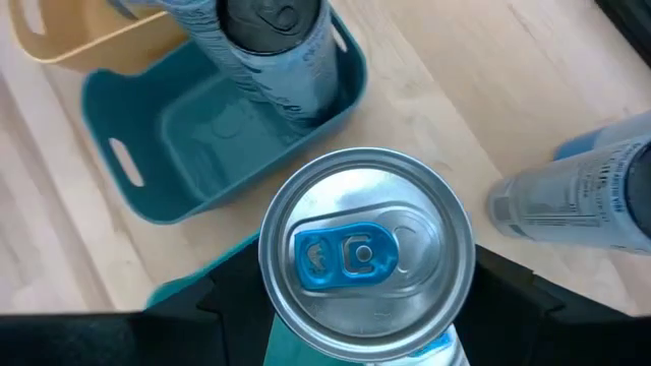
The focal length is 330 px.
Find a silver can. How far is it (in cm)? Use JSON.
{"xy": [367, 244], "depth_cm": 8.2}
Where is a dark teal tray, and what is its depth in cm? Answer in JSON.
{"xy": [206, 140], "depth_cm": 32.0}
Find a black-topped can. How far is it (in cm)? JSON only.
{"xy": [277, 29], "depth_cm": 16.0}
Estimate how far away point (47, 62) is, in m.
0.259
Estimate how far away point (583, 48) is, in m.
0.294
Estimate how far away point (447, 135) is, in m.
0.300
